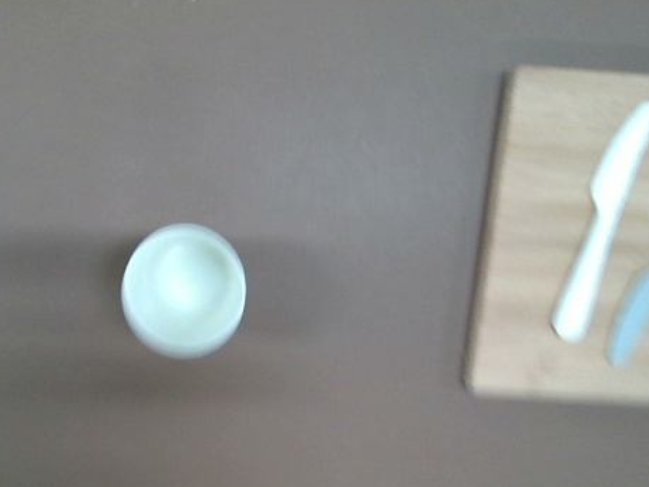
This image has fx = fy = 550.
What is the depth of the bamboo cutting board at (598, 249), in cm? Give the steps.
Physical span ~ 24.1 cm
Endpoints: (589, 401), (610, 72)
Span in pixels = sqrt((610 - 589)**2 + (401 - 72)**2) = 330 px
Depth = focal length * physical span / span in pixels = 550 * 24.1 / 330 = 40.2 cm
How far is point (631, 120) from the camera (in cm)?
38.7
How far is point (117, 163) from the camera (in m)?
0.397
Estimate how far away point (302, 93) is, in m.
0.390
